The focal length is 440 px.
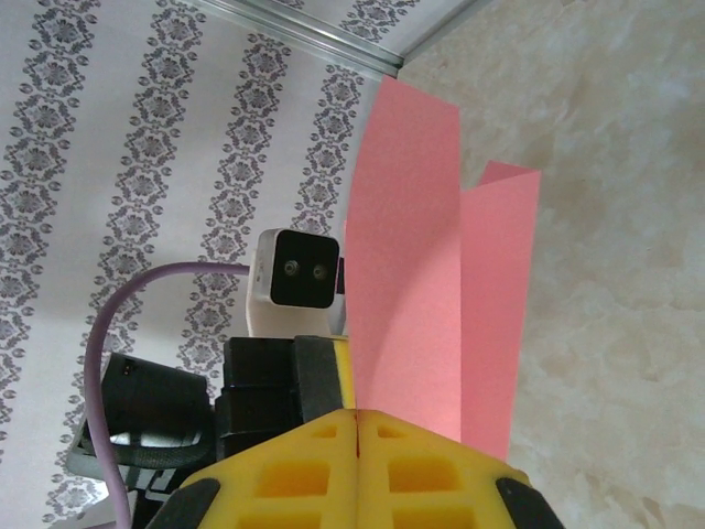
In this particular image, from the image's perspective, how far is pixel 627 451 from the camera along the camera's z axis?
10.04 inches

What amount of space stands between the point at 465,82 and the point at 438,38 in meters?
0.134

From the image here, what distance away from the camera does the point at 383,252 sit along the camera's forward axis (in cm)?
10.0

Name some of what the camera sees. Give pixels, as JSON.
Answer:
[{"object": "purple cable", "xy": [98, 333]}]

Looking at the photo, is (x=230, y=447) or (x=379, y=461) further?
(x=230, y=447)

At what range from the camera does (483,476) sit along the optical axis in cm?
6.4

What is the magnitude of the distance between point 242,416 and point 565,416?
0.225 metres

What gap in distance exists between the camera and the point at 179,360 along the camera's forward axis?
67.7 centimetres

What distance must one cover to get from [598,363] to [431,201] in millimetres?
243

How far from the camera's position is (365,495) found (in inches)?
2.38

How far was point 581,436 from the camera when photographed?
0.931ft

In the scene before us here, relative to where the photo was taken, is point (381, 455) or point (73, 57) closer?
point (381, 455)

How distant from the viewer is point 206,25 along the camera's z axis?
65.1 centimetres

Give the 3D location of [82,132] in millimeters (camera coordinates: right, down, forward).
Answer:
(-381, -192, 604)

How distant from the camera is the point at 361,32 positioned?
686 millimetres

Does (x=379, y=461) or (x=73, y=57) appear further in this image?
(x=73, y=57)

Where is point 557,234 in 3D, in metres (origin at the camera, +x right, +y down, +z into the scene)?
(0.159, -0.027, 0.335)

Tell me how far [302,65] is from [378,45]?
13.0 cm
